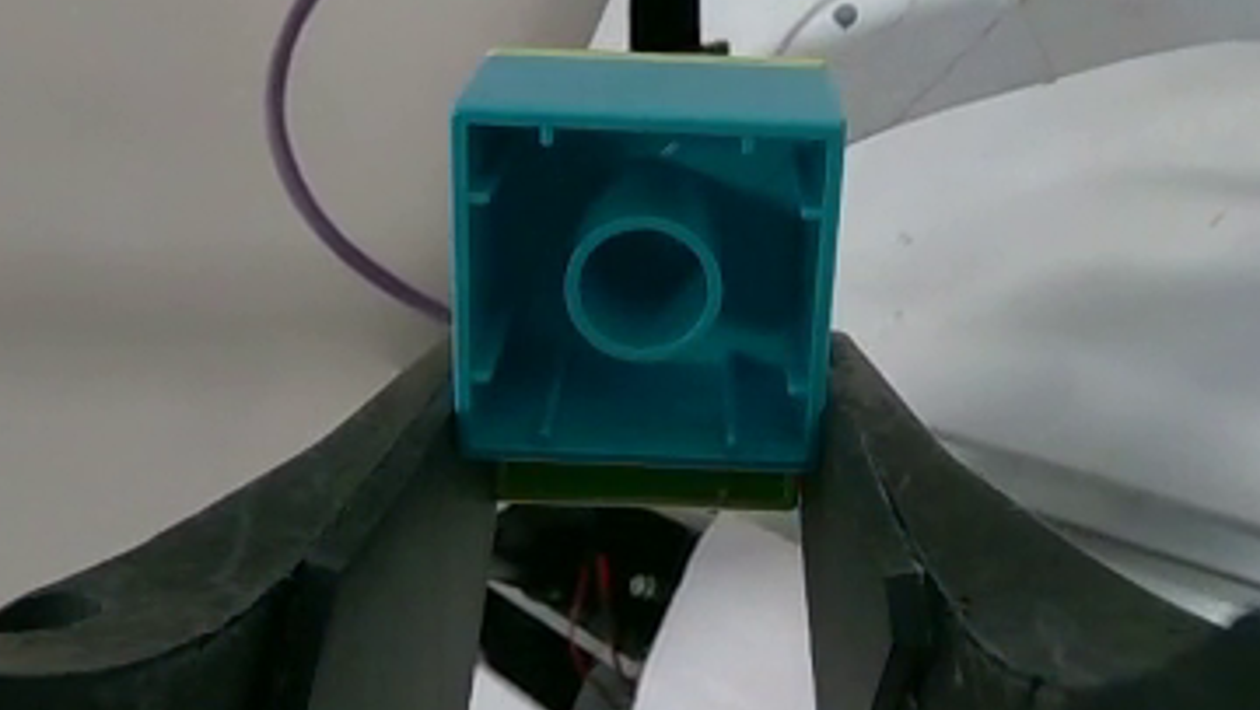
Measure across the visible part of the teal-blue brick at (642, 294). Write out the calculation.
True size ~ 3.6 cm
Opposite edges: (635, 464), (652, 55)
Size in pixels = sqrt((652 - 635)**2 + (464 - 55)**2) = 409 px
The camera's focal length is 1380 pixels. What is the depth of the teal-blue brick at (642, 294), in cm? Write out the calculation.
Depth = focal length * true size / size in pixels = 1380 * 3.6 / 409 = 12.1 cm
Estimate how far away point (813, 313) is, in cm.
11.7
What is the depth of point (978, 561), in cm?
8.5
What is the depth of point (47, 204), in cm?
85.7
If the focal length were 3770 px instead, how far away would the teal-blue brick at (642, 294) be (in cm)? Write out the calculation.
Depth = focal length * true size / size in pixels = 3770 * 3.6 / 409 = 33.2 cm
